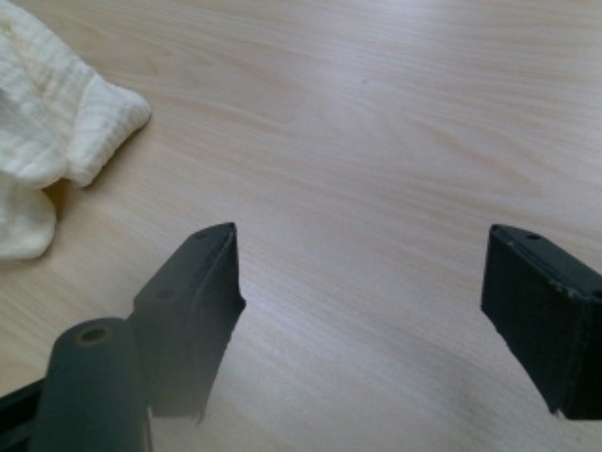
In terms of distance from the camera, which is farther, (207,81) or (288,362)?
(207,81)

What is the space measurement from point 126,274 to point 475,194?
150 millimetres

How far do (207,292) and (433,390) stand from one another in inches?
3.38

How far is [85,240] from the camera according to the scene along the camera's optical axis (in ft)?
0.625

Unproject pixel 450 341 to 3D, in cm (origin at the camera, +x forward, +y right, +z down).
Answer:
(13.4, 5.0, 3.9)

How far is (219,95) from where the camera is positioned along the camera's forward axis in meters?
0.243

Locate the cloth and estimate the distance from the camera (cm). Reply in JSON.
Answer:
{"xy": [15, 142], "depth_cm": 18.3}

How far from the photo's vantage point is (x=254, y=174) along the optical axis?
19.7 centimetres

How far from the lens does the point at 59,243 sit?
19.2 centimetres

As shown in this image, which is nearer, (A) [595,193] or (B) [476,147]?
(A) [595,193]

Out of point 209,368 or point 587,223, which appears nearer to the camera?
point 209,368

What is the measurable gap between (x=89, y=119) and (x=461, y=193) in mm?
186

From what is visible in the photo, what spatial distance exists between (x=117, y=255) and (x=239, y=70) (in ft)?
0.451

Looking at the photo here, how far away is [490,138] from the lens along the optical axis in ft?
0.607

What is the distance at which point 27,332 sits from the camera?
0.545 ft

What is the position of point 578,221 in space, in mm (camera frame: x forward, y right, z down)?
(152, 108, -2)

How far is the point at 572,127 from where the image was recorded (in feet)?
0.594

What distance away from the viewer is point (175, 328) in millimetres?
68
